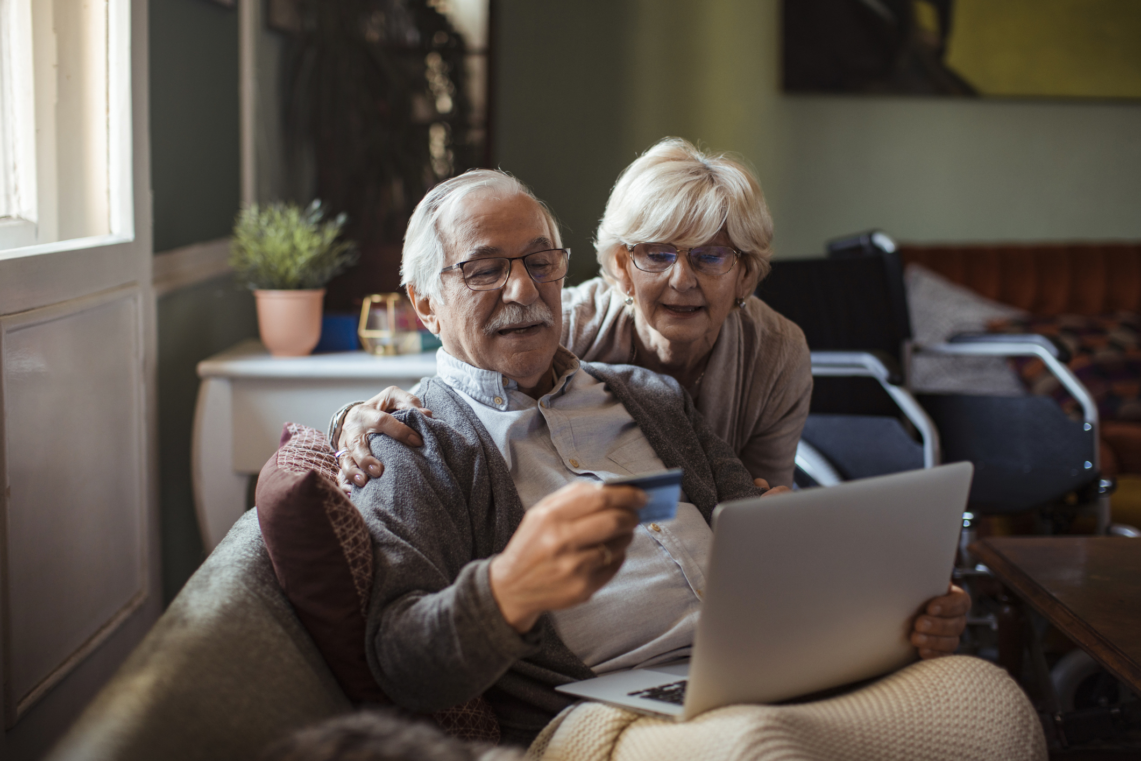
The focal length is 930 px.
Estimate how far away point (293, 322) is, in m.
2.14
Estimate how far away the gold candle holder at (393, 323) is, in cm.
219.5
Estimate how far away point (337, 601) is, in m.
1.01
